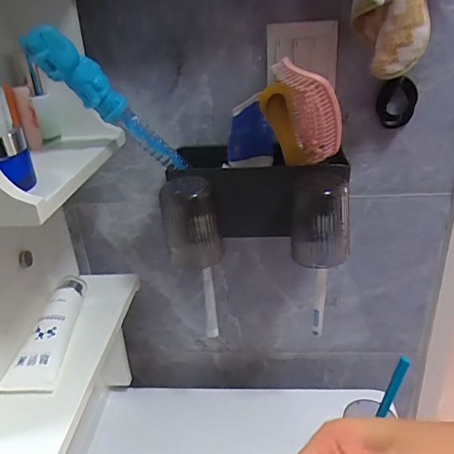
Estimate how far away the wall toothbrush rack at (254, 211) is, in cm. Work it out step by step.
Opposite edges: (159, 204), (349, 204)
Real size ≈ 23.4 cm
Size in pixels = 349 − 159 = 190 px
Focal length ≈ 430 px
Depth = focal length × real size ÷ size in pixels = 430 × 23.4 ÷ 190 = 53.0 cm
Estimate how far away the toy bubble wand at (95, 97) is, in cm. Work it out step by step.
Opposite edges: (27, 31), (186, 167)
Real size ≈ 21.9 cm
Size in pixels = √((186 − 27)² + (167 − 31)²) = 209 px
Depth = focal length × real size ÷ size in pixels = 430 × 21.9 ÷ 209 = 45.1 cm
